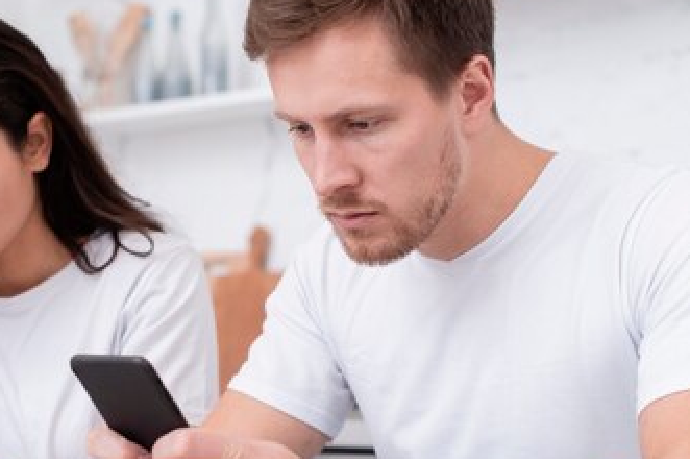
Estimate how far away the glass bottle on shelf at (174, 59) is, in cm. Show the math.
Edges: (176, 9), (176, 98)
True size ≈ 21.8 cm
Apparent size = 98 - 9 = 89 px
Focal length ≈ 1570 px
Depth = focal length * true size / apparent size = 1570 * 21.8 / 89 = 384.6 cm
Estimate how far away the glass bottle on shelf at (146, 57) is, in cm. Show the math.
Edges: (149, 14), (143, 102)
True size ≈ 22.1 cm
Apparent size = sqrt((149 - 143)^2 + (102 - 14)^2) = 88 px
Depth = focal length * true size / apparent size = 1570 * 22.1 / 88 = 394.3 cm
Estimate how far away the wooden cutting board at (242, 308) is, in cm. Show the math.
Edges: (262, 225), (223, 390)
True size ≈ 35.3 cm
Apparent size = sqrt((262 - 223)^2 + (390 - 225)^2) = 170 px
Depth = focal length * true size / apparent size = 1570 * 35.3 / 170 = 326.0 cm
